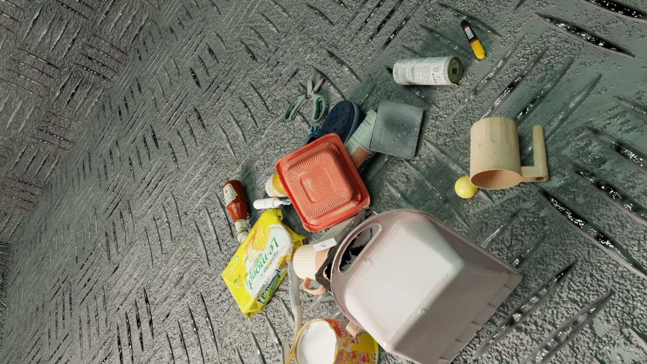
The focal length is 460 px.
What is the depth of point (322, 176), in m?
0.959
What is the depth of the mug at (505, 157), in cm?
80.3
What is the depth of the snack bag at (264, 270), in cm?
114.8
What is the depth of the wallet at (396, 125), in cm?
98.6
